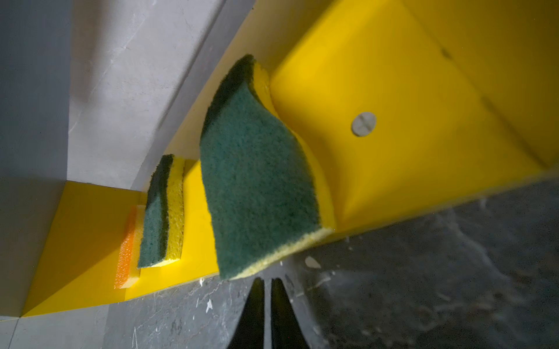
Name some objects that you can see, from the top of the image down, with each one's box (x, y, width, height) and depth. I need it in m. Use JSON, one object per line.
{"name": "green and yellow sponge", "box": [200, 55, 135, 224], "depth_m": 0.082}
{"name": "green and yellow sponge", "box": [138, 154, 47, 114], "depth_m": 0.183}
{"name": "orange sponge", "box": [114, 205, 31, 84], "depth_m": 0.297}

